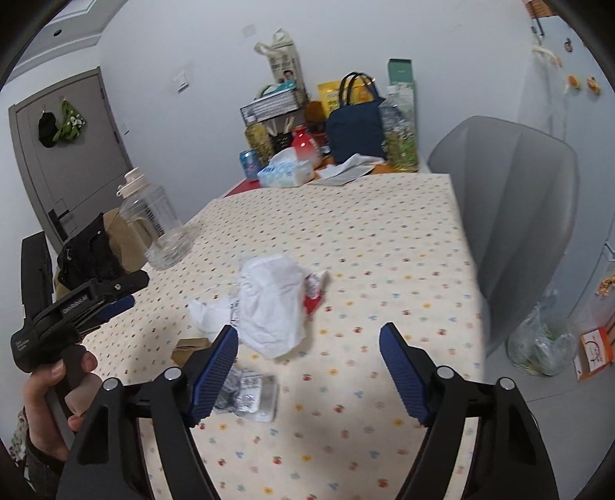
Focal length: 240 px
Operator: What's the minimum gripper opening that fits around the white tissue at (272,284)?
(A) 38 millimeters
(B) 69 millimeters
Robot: (B) 69 millimeters
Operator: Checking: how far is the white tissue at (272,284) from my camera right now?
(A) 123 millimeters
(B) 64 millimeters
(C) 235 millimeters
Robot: (C) 235 millimeters
